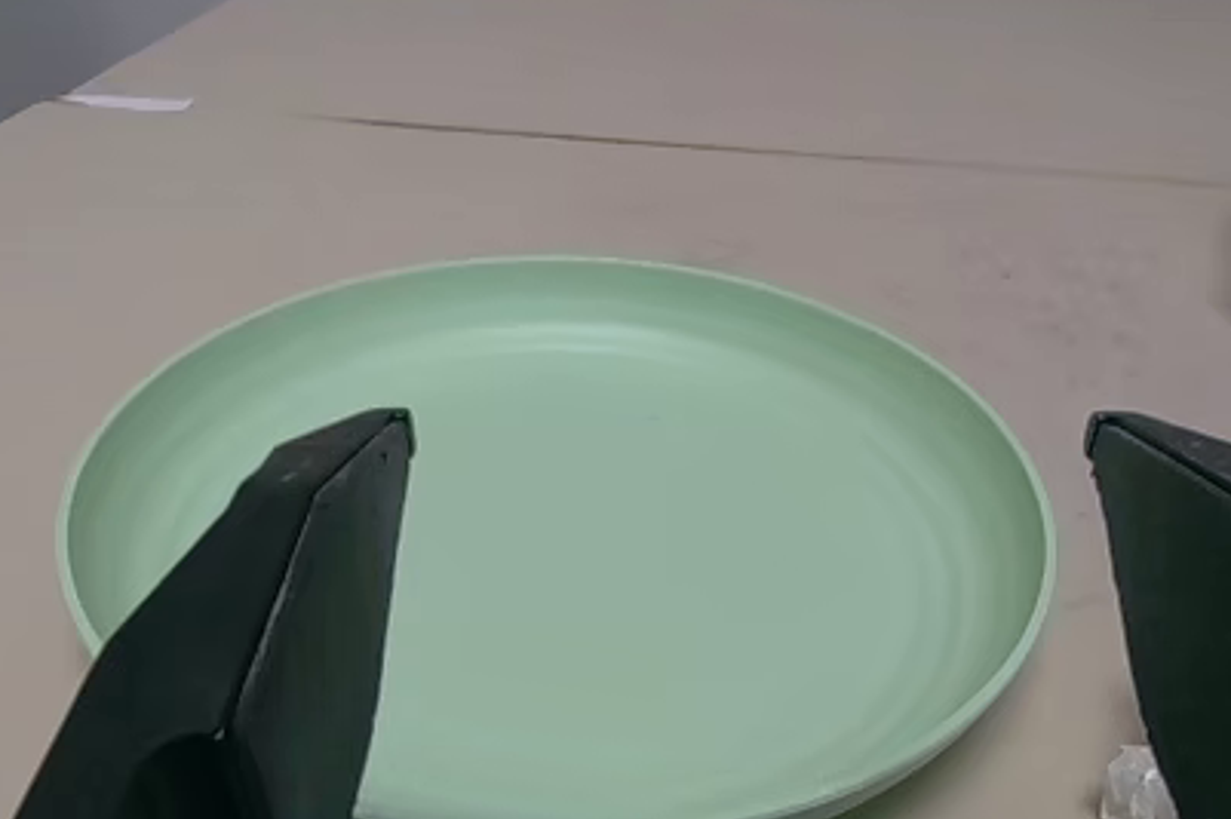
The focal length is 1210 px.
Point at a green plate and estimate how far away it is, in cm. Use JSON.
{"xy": [732, 547], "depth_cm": 25.5}
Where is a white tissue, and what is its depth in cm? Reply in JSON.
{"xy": [1140, 808], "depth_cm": 19.7}
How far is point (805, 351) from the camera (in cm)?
30.5
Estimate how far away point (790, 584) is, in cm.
24.4
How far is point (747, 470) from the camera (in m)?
0.277
